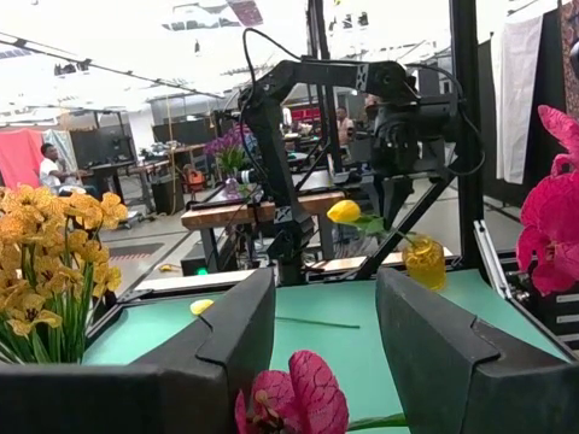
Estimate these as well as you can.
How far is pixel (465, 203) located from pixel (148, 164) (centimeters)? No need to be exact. 518
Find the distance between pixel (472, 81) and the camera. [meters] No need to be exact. 0.69
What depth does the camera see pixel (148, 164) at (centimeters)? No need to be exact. 536
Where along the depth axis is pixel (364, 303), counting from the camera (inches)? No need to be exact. 28
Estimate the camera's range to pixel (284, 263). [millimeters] 795
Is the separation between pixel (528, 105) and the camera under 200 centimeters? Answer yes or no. no
